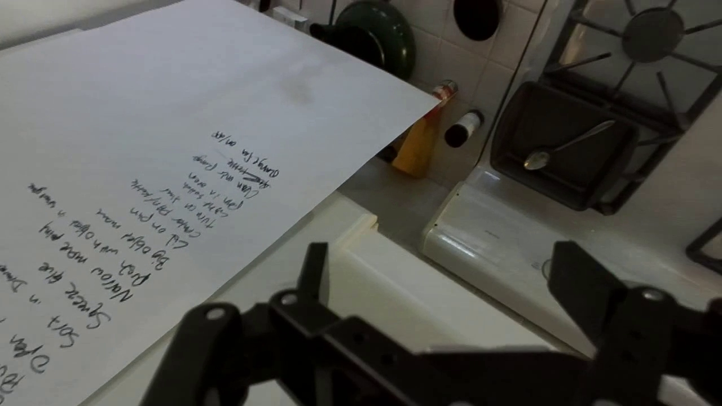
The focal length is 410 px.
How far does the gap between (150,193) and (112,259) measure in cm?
10.4

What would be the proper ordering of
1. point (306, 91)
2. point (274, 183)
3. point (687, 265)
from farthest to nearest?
point (687, 265) → point (306, 91) → point (274, 183)

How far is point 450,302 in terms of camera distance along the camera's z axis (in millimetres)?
322

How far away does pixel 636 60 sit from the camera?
2.302 ft

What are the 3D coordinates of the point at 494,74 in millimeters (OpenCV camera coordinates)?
(271, -273, 861)

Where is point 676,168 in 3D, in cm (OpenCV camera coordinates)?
(58.5, -7.0, 77.7)

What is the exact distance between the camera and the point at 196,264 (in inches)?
19.11

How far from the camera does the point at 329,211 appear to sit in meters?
0.573

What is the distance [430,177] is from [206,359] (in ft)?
3.495

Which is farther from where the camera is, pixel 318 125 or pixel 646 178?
pixel 646 178

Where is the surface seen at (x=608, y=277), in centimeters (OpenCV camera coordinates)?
(7.5, 2.2, 12.7)

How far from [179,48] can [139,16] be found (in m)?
0.141

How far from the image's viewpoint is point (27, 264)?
1.505 ft

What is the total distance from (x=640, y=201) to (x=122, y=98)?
0.986 m

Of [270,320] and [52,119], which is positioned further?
[52,119]

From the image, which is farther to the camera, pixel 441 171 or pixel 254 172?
pixel 441 171

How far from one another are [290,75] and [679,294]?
899 mm

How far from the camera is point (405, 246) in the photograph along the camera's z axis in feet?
3.231

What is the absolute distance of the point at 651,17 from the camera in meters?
0.657

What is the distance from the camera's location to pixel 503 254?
33.61 inches

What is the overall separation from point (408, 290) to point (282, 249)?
0.239 meters

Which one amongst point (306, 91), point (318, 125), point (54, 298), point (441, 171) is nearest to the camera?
point (54, 298)

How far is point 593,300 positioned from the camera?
13.1 centimetres
